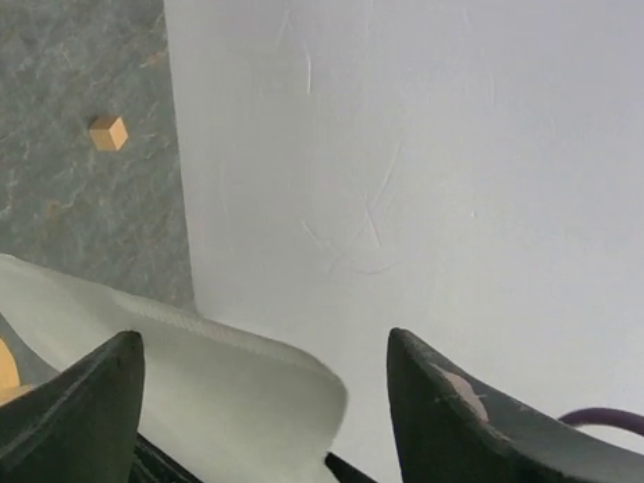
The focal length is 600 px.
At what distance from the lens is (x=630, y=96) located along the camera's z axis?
2.186ft

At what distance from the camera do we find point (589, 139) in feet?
2.27

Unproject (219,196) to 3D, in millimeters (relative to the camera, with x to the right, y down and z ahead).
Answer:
(-141, -60, 812)

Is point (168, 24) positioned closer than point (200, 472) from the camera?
No

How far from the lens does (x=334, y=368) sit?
0.87 metres

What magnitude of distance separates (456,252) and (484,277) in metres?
0.05

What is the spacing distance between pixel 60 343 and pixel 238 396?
0.06 meters

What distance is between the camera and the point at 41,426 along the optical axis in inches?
3.16

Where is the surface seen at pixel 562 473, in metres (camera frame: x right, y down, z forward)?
(0.024, 0.024, 0.062)

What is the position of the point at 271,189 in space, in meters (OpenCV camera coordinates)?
(-0.067, -0.067, 0.793)

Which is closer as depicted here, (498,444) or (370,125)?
(498,444)

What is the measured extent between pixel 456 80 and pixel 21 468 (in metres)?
0.69

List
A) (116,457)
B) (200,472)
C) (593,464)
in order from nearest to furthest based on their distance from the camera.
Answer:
(593,464), (116,457), (200,472)

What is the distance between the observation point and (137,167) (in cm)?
66.9

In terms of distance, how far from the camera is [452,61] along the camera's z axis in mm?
693

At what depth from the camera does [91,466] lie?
0.09m

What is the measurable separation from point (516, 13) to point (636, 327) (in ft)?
1.29

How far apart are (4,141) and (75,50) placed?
0.424 ft

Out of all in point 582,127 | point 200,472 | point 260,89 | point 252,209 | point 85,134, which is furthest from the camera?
point 252,209

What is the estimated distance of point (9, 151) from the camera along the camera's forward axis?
47.6 cm

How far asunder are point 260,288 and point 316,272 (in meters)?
0.09

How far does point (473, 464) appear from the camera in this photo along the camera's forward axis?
8.1cm

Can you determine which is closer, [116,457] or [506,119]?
[116,457]
